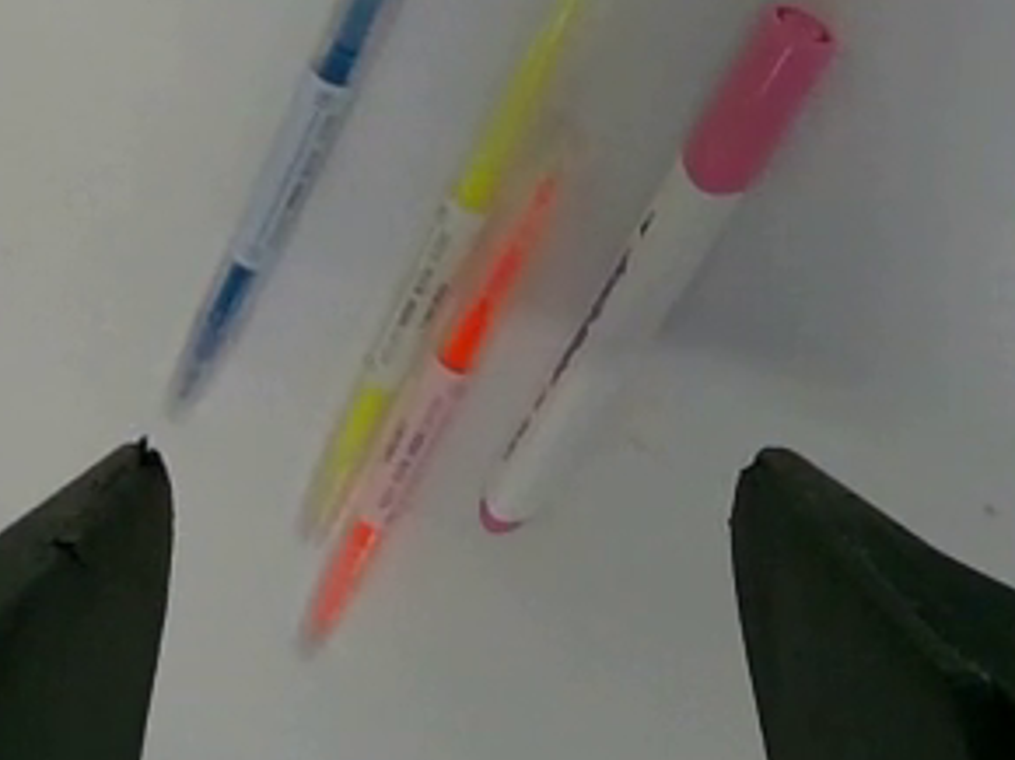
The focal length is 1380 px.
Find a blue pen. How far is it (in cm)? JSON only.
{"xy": [316, 117], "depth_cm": 25.9}
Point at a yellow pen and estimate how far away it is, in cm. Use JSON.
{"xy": [456, 222], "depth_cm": 25.6}
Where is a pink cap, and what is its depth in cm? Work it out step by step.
Location: (750, 113)
Edges: (701, 190), (810, 15)
Size in the image = sqrt((810 - 701)^2 + (190 - 15)^2) = 206 px
Actual size: about 3.3 cm
Distance = focal length * actual size / size in the image = 1380 * 3.3 / 206 = 22.1 cm
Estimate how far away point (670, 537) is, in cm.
26.7
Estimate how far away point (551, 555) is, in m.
0.283
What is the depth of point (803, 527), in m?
0.119
